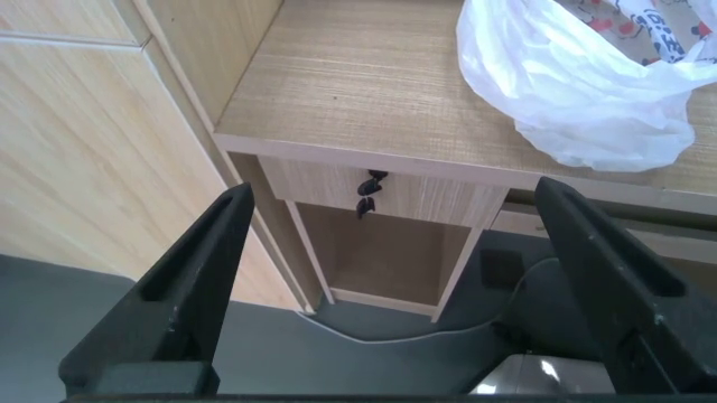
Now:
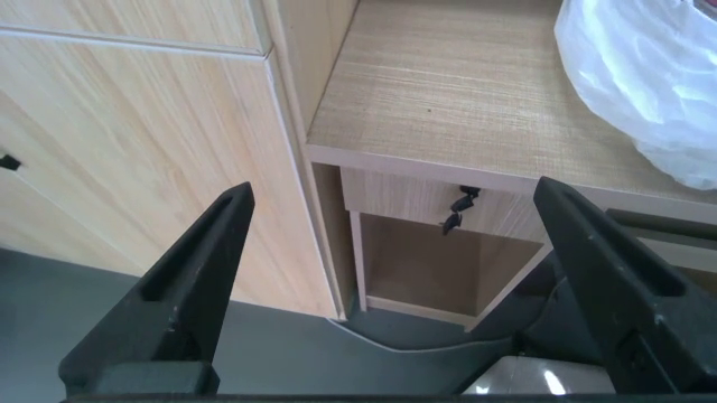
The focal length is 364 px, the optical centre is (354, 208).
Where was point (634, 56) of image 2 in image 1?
[508, 38]
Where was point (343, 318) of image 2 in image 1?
[310, 311]
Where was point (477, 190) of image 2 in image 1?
[385, 174]
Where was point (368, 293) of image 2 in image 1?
[331, 285]
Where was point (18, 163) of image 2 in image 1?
out of view
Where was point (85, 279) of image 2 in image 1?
[64, 278]
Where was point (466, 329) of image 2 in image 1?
[432, 319]
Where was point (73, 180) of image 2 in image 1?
[16, 176]
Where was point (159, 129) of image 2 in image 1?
[75, 122]
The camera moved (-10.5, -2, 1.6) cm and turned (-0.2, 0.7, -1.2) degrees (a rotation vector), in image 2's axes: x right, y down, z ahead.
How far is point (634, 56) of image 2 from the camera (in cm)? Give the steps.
Same point in image 1: (508, 38)
Lens distortion: too large to triangulate
Depth ~ 31.0 cm
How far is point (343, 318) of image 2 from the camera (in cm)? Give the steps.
Same point in image 1: (310, 311)
Lens distortion: small
With the camera's turn undone = (310, 311) rotated by (0.2, -0.7, 1.2) degrees = (303, 309)
Shift in x = 303 - 343 = -40 px
Pixels from centre = 303 - 354 = -51 px
Depth = (focal length * move right - pixels from centre * move ahead) / shift = (364 * (-10.5) - (-51) * 1.6) / (-40) = (-3822 - (-81.6)) / (-40) = -3740.4 / (-40) = 93.5 cm
